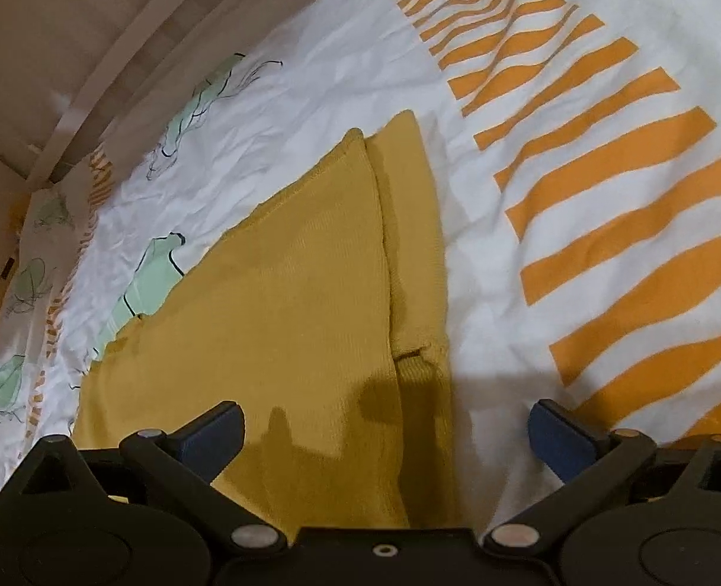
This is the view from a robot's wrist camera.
The camera's distance to point x=258, y=6 comes out to 71.6 centimetres.
Checking point x=665, y=284 against point x=149, y=267, the one with less depth is point x=665, y=284.
From the lens, point x=452, y=410 is about 13.8 centimetres away.
Point x=672, y=452 lies at roughly 7.2 centimetres from the camera.
The depth of point x=292, y=69 is 42.7 centimetres.
